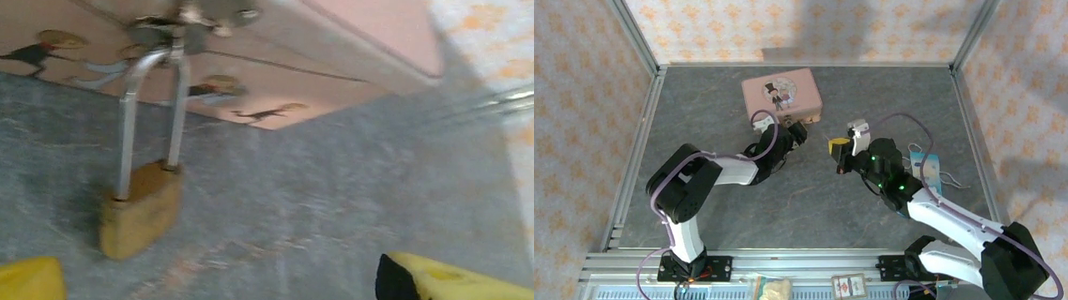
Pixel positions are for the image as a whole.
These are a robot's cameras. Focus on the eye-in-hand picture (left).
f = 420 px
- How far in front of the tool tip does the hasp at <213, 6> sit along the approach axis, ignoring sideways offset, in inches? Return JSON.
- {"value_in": 1.2}
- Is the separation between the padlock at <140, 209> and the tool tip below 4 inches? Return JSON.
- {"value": true}
